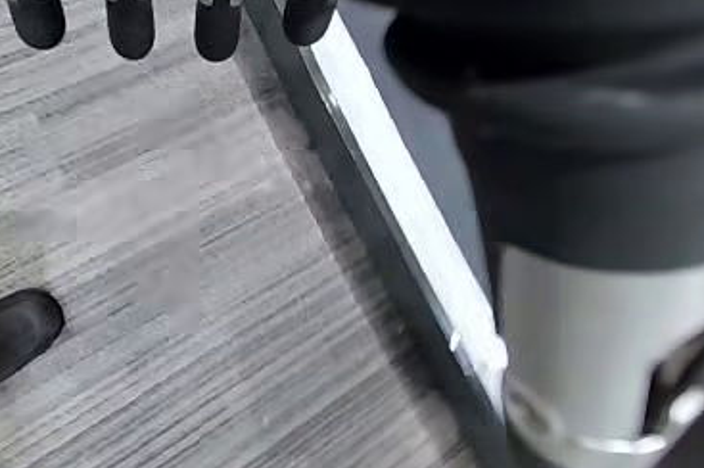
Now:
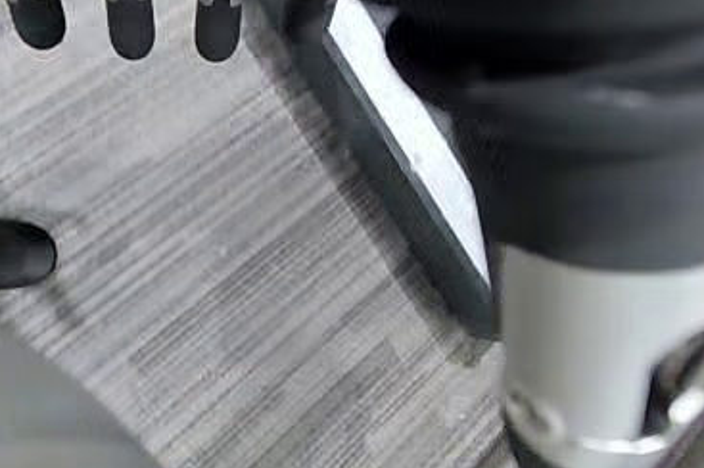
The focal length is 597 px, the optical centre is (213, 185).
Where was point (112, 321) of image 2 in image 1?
out of view
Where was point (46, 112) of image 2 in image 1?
[114, 261]
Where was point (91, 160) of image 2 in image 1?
[150, 313]
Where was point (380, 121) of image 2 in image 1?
[449, 319]
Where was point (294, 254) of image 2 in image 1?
[341, 427]
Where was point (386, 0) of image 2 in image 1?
on the gripper
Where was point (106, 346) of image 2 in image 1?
out of view
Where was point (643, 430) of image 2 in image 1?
on the gripper
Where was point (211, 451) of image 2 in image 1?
out of view
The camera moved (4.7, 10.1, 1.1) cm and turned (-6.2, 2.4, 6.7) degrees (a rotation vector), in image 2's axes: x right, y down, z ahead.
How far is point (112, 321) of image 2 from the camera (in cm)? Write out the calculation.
Match in image 1: out of view, so can't triangulate
Estimated depth: about 62.7 cm
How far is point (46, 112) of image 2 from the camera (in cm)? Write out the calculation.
Match in image 1: (114, 261)
Lens distortion: small
Without the rotation = (114, 261) rotated by (6.2, -2.4, -6.7) degrees = (95, 209)
Disparity in y = 209 - 112 = 97 px
Pixels from centre = 209 - 185 = 24 px
Depth = (focal length * move down - pixels from centre * move ahead) / disparity = (597 * 10.1 - 24 * 1.1) / 97 = (6029.7 - 26.4) / 97 = 6003.3 / 97 = 61.9 cm
